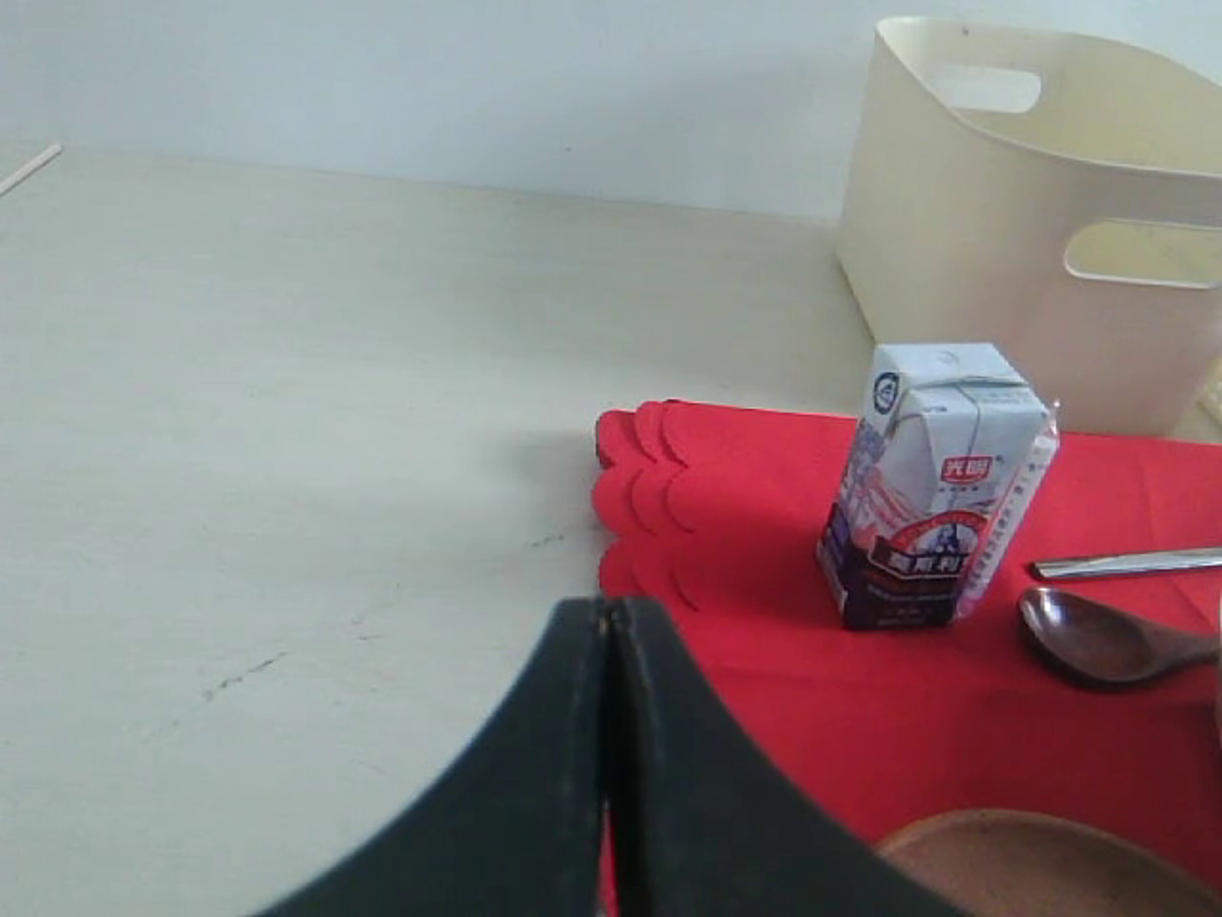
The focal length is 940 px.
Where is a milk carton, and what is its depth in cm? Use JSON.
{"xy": [951, 421], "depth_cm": 29.1}
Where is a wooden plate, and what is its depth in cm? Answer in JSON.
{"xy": [1003, 864], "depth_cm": 27.6}
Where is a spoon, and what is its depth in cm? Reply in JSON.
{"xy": [1100, 644], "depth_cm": 34.9}
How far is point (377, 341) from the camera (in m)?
0.502
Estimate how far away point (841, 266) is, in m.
0.620
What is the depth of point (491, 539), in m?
0.387
